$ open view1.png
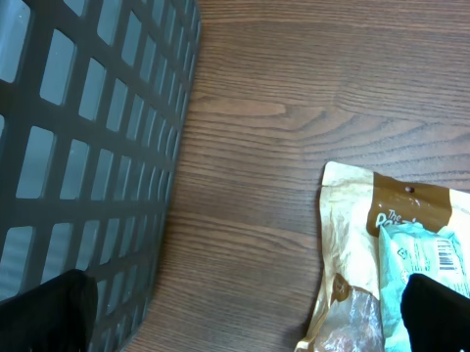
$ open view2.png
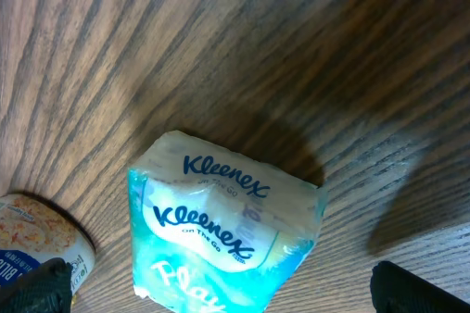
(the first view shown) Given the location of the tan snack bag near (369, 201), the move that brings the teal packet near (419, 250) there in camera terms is 0.029 m left, 0.037 m up and 0.027 m forward.
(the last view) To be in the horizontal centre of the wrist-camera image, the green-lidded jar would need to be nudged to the right.
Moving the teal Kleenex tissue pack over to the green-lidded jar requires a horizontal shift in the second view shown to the left.
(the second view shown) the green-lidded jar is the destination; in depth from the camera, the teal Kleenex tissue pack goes farther
